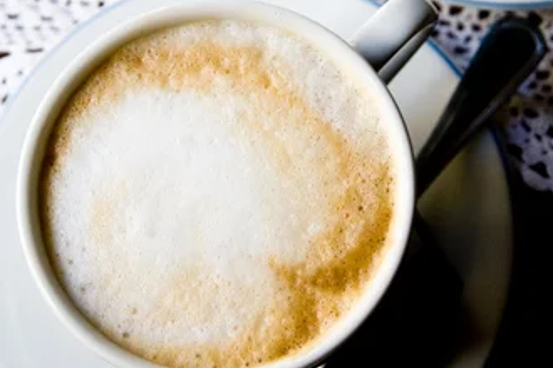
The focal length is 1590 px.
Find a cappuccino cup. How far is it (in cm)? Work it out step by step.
Position in the image: (222, 189)
Opposite edges: (64, 320), (433, 12)
Apparent size = √((433 − 64)² + (320 − 12)²) = 481 px
True size ≈ 10.6 cm
Distance = focal length × true size / apparent size = 1590 × 10.6 / 481 = 35.0 cm
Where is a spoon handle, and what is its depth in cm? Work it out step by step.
Position in the image: (481, 91)
Opposite edges: (418, 194), (530, 22)
Apparent size = √((530 − 418)² + (194 − 22)²) = 205 px
True size ≈ 5.2 cm
Distance = focal length × true size / apparent size = 1590 × 5.2 / 205 = 40.3 cm
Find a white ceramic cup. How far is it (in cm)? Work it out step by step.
Position in the image: (352, 59)
Opposite edges: (61, 316), (433, 9)
Apparent size = √((433 − 61)² + (316 − 9)²) = 482 px
True size ≈ 10.7 cm
Distance = focal length × true size / apparent size = 1590 × 10.7 / 482 = 35.3 cm
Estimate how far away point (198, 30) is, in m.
0.360
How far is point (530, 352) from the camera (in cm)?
41.3
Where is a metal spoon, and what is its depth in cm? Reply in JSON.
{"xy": [379, 348], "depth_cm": 38.8}
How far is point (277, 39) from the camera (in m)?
0.359
